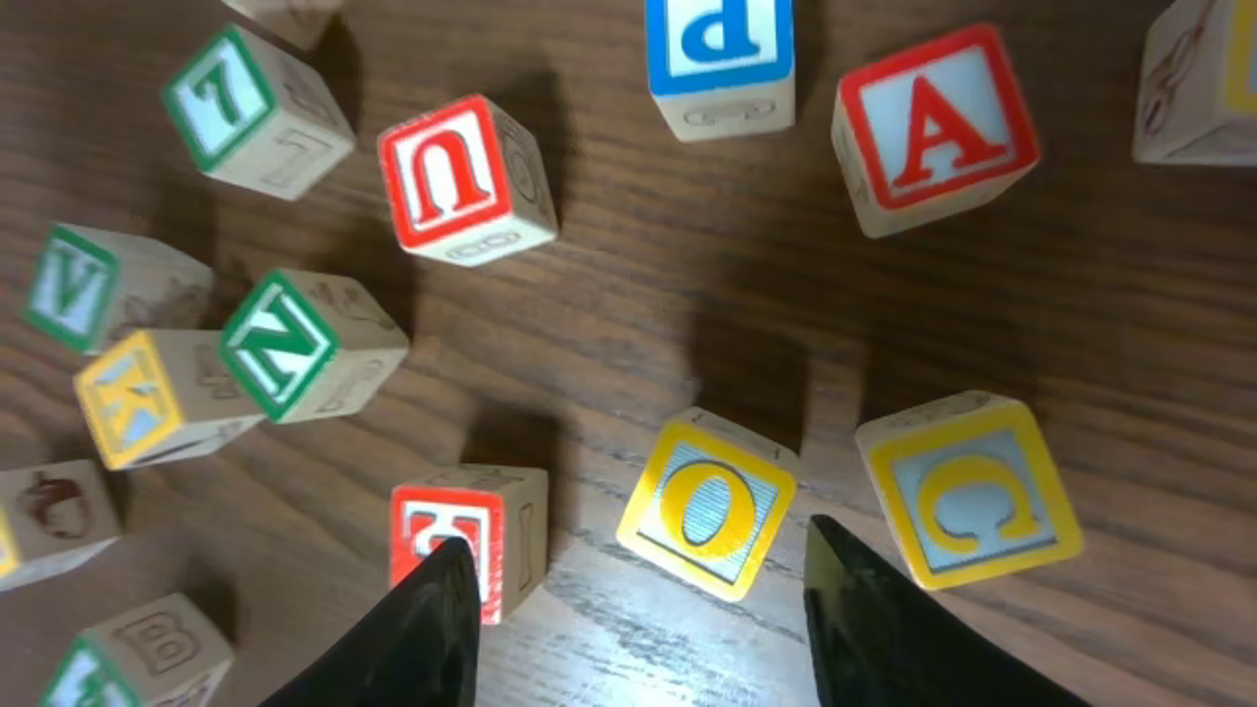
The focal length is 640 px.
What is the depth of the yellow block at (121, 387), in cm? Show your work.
True size ≈ 3.0 cm
Endpoints: (106, 351), (148, 449)
Apparent size = √((148 − 106)² + (449 − 351)²) = 107 px
Distance = focal length × true size / apparent size = 640 × 3.0 / 107 = 17.9 cm
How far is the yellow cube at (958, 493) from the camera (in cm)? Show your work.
True size ≈ 3.0 cm
Endpoints: (888, 521), (1049, 458)
Apparent size = √((1049 − 888)² + (521 − 458)²) = 173 px
Distance = focal length × true size / apparent size = 640 × 3.0 / 173 = 11.1 cm
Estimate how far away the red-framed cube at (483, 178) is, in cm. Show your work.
True size ≈ 3.8 cm
Endpoints: (390, 203), (540, 163)
Apparent size = √((540 − 390)² + (203 − 163)²) = 155 px
Distance = focal length × true size / apparent size = 640 × 3.8 / 155 = 15.7 cm
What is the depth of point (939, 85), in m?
0.120
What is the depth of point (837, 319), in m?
0.153
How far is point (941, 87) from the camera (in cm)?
11.9
